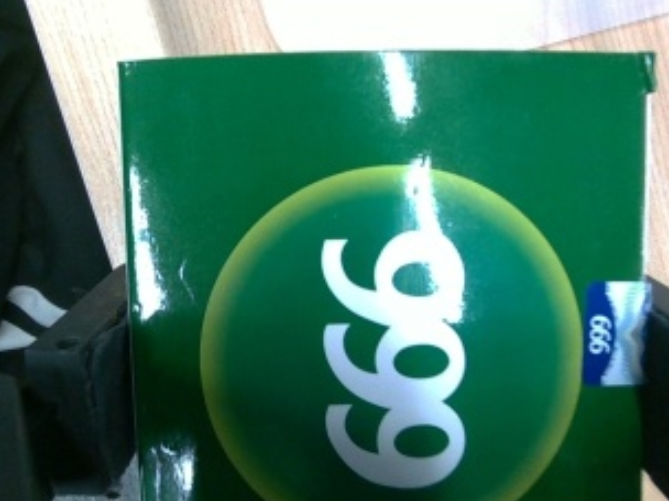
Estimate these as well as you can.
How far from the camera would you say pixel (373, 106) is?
Roughly 6.7cm

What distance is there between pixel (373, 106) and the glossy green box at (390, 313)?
Roughly 2.9cm

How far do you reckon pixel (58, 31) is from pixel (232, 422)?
Roughly 12.4cm

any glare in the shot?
yes, bright reflections on the glossy packaging

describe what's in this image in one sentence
A shiny green box printed with a large white number inside a yellow-green ring sits between dark gripper fingers, with a light wood-grain surface behind it.

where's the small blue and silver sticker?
It's on the right edge of the box.

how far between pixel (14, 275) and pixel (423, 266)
Roughly 24.8cm

